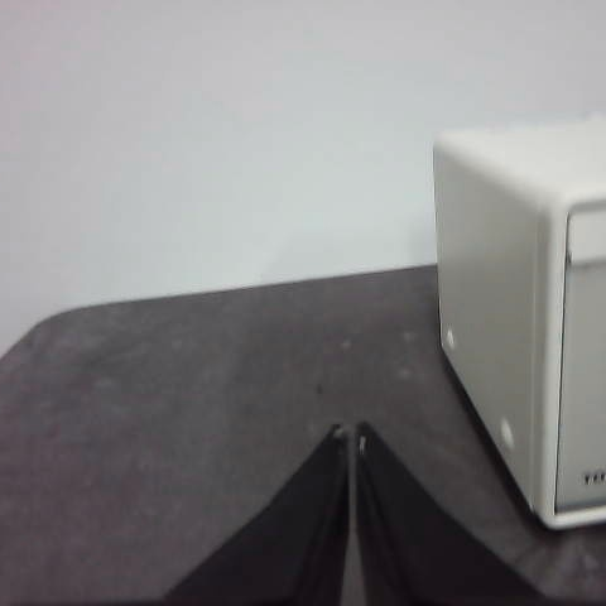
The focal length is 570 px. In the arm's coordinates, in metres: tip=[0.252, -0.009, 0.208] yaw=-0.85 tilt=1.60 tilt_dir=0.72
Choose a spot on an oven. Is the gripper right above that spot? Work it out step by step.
Oven: at (596, 316)
Going straight down, the gripper lands: below the picture
Offset right in the picture ≈ 0.104 m
Offset up in the picture ≈ 0.119 m
Picture right, in the arm's axes = (cos(yaw), sin(yaw)) = (cos(-0.85), sin(-0.85)) = (0.660, -0.751)
Picture up, in the arm's axes = (-sin(yaw), cos(yaw)) = (0.751, 0.660)
Move = offset right · picture right + offset up · picture up = 0.104 · (0.660, -0.751) + 0.119 · (0.751, 0.660) = (0.158, 0.000) m
New position = tip + move = (0.252, -0.009) + (0.158, 0.000) = (0.410, -0.009) m
Length of the move = √(0.158² + 0.000²) = 0.158 m
Lined up (within 0.02 m)? 0.158 ≥ 0.02, so no
